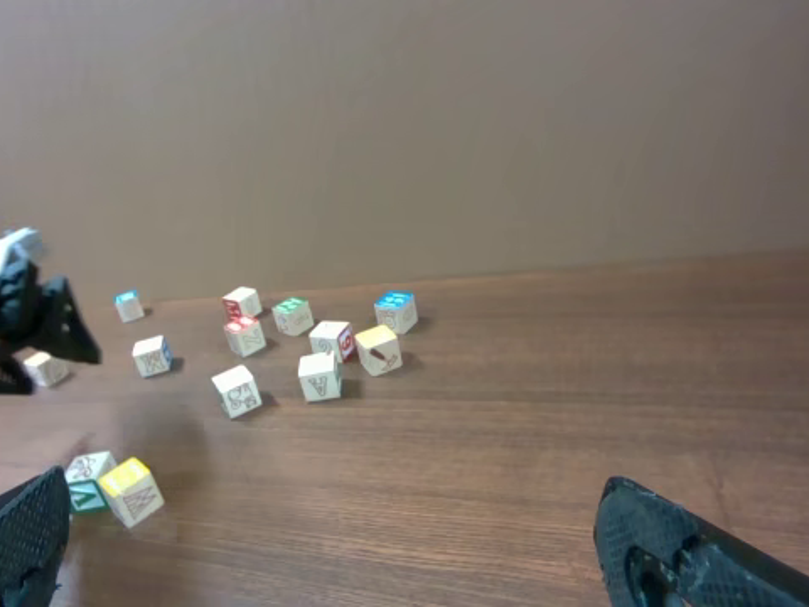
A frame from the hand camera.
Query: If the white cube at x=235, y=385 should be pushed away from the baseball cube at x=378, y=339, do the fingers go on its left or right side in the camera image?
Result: right
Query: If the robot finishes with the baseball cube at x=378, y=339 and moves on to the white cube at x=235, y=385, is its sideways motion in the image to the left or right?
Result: left
